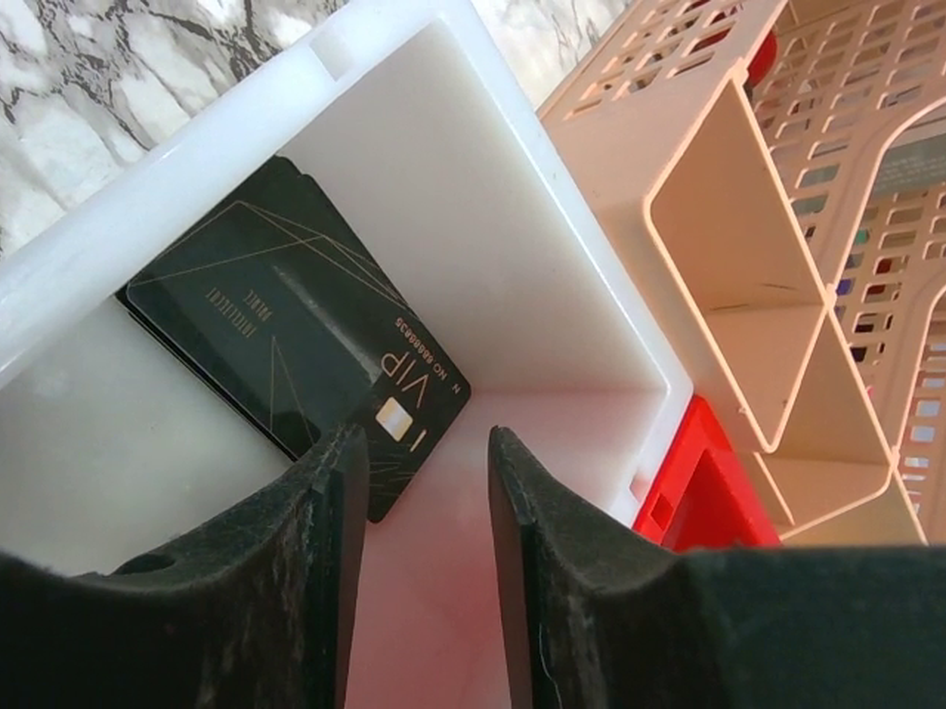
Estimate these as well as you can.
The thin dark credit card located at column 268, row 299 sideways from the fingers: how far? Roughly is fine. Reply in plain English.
The lateral offset of the thin dark credit card located at column 268, row 299 from the gripper fingertips is 4 cm to the left.

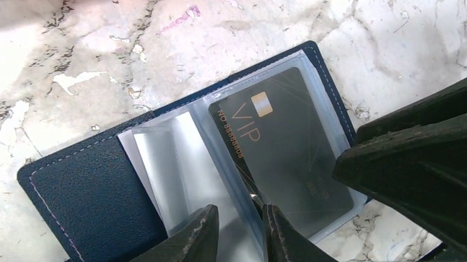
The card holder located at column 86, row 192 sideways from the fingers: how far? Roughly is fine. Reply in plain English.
The lateral offset of the card holder located at column 86, row 192 from the gripper fingertips is 6 cm to the left.

